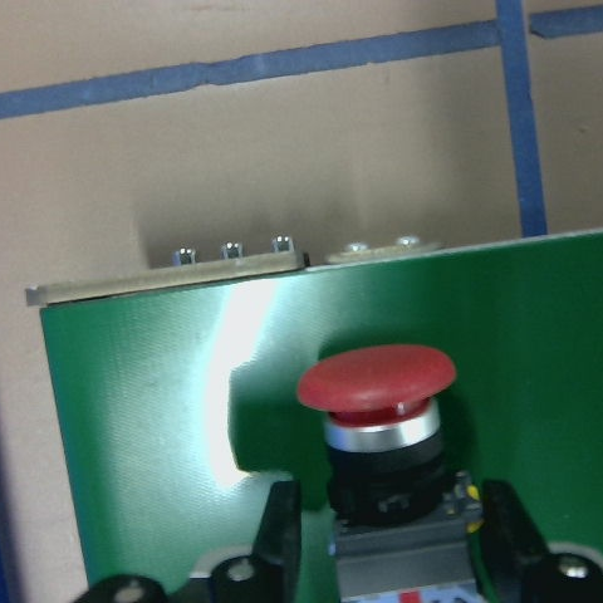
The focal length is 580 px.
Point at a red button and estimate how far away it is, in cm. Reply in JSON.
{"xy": [382, 377], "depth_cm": 14.0}
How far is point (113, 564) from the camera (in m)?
0.172
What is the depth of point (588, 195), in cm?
23.0
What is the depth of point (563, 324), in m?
0.166
